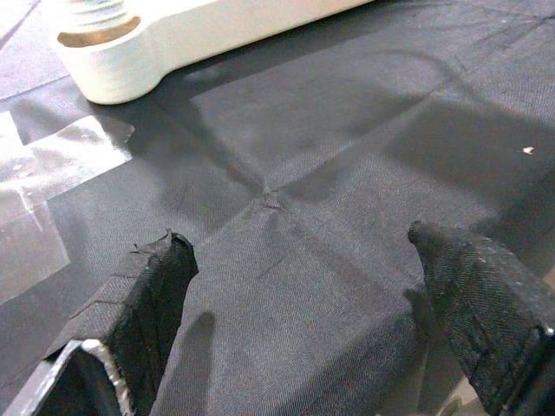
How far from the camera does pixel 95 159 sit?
0.749 ft

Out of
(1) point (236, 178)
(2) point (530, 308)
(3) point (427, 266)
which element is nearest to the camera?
(2) point (530, 308)

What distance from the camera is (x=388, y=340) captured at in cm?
14.0

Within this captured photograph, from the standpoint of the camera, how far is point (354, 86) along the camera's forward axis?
25.6cm

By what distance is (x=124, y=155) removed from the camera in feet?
0.750

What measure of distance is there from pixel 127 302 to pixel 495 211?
176 mm

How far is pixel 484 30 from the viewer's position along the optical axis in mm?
293

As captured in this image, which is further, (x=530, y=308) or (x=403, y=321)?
(x=403, y=321)

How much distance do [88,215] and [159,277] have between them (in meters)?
0.141

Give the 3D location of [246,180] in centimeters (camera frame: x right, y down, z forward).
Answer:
(-1.8, -1.5, 20.4)

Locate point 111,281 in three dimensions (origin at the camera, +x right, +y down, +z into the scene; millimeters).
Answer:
(-35, 16, 75)

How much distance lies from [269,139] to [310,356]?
5.36 inches

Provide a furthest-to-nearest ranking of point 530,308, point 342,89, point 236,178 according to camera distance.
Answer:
1. point 342,89
2. point 236,178
3. point 530,308

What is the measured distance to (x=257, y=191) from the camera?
0.197 m

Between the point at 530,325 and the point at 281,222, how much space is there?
12.8 cm

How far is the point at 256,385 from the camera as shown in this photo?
0.433 ft

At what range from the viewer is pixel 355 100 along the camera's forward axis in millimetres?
245

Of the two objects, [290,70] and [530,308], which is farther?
[290,70]

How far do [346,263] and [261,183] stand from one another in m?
0.069

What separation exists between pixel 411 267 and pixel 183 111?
0.614ft

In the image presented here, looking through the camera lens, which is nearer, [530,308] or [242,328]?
[530,308]

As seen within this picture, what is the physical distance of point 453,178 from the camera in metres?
0.192

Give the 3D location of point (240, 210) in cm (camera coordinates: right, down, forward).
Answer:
(-2.0, 0.1, 19.0)
